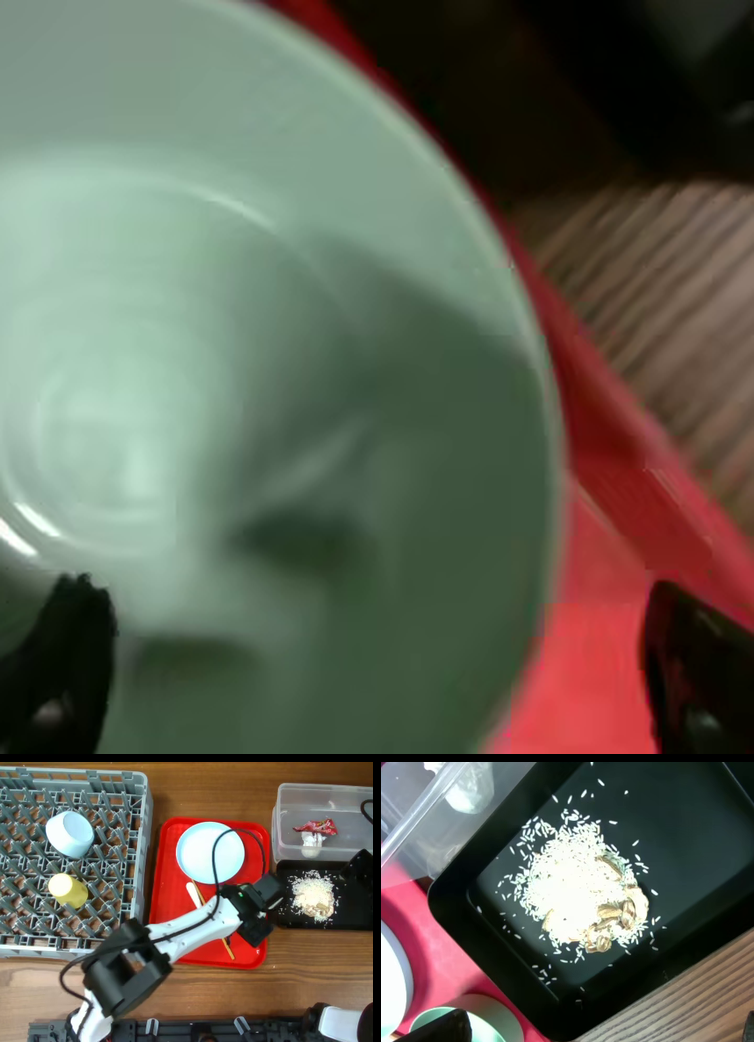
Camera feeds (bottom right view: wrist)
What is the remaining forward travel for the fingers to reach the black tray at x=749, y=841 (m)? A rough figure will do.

0.16 meters.

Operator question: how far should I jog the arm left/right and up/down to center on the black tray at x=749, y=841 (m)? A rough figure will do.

0.11 meters right, then 0.03 meters up.

